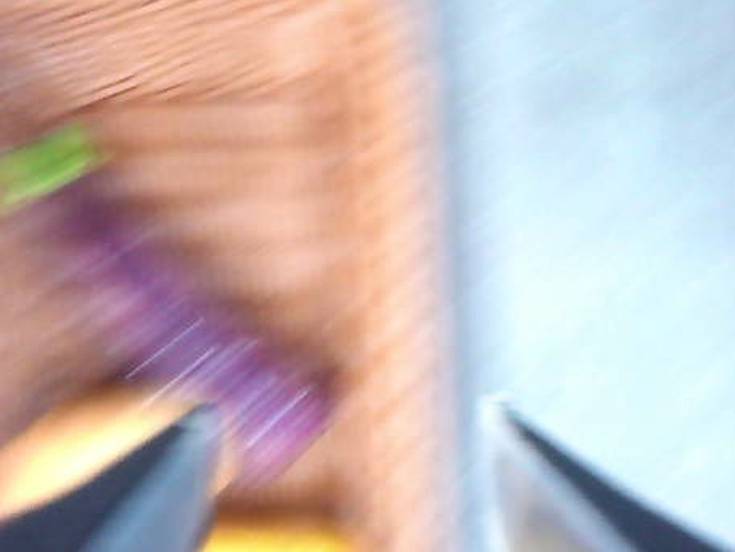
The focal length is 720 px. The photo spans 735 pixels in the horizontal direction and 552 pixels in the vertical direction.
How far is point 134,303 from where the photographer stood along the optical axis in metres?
0.264

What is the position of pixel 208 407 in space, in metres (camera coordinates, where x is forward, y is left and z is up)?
(0.253, 0.056, -0.046)

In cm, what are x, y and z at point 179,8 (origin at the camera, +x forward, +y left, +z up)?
(26.0, 6.7, 9.6)

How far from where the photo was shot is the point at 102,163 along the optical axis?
31.3 cm

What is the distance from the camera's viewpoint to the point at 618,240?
292mm

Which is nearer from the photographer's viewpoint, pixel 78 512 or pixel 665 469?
pixel 78 512

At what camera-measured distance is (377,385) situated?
0.994 feet

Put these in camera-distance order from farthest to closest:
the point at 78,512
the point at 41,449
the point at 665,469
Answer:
the point at 665,469 > the point at 41,449 > the point at 78,512

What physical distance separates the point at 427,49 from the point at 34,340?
202mm

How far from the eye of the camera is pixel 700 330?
11.33 inches

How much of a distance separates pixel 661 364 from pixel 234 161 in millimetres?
193

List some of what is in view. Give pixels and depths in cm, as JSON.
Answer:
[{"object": "basket", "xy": [364, 185], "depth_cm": 30.1}]

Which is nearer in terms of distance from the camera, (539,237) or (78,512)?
(78,512)

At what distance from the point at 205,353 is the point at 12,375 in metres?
0.091

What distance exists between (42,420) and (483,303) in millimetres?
183

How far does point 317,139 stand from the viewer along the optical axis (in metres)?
0.301

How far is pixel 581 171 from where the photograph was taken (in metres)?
0.293

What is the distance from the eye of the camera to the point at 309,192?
0.303 meters
